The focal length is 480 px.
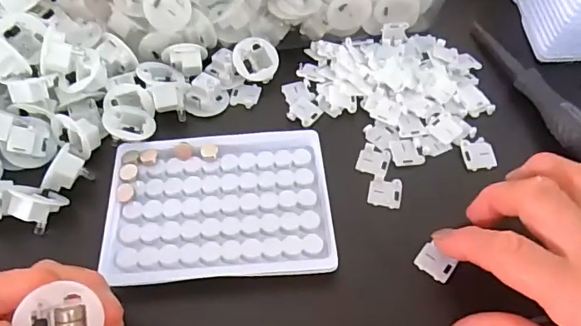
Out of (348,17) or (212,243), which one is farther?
(348,17)

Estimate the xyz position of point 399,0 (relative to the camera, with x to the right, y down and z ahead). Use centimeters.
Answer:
(8.2, -12.2, 36.3)

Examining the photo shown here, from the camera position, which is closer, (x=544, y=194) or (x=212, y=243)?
(x=544, y=194)

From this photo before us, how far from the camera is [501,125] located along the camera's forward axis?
1.116 ft

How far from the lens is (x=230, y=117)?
1.136ft

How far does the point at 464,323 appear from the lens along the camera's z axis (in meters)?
0.245

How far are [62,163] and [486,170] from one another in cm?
26.7

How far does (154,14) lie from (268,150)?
131 millimetres

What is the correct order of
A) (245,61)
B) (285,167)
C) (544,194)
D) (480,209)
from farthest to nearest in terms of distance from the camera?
(245,61)
(285,167)
(480,209)
(544,194)

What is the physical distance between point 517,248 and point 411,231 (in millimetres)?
71

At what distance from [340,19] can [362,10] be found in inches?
0.70

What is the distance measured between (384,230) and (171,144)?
14.5 centimetres

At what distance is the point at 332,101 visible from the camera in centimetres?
34.0

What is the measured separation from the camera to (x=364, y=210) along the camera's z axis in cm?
29.7

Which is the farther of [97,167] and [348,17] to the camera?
[348,17]

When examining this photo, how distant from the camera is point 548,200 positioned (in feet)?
0.759

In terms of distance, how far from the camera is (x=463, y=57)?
368 millimetres

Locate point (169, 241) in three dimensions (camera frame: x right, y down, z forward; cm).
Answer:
(-7.0, 4.5, 27.7)

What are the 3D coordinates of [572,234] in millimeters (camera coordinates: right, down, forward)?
(130, 33, 223)

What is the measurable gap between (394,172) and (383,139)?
0.027m

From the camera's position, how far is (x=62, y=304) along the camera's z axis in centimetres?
19.7

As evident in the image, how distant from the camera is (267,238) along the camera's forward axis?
0.912 feet

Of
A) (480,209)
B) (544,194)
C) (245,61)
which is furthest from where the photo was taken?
(245,61)
